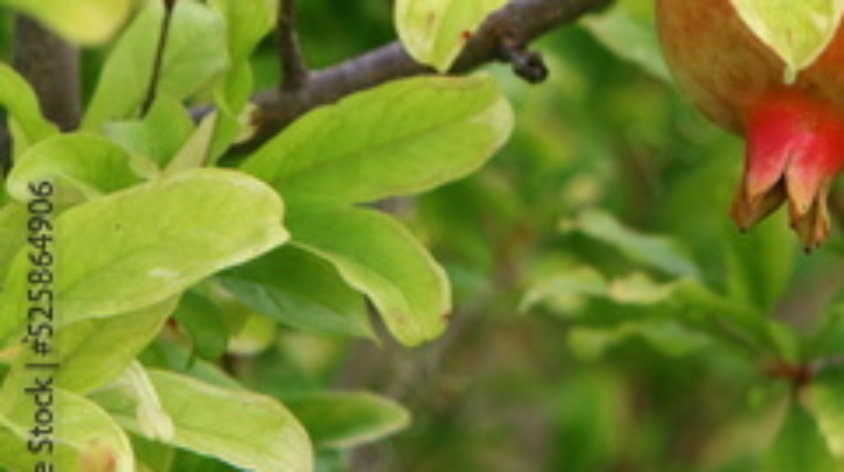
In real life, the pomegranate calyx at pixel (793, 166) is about 33 mm long.
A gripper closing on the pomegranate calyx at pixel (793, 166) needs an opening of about 21 mm.
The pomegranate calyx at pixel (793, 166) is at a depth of 718 mm.
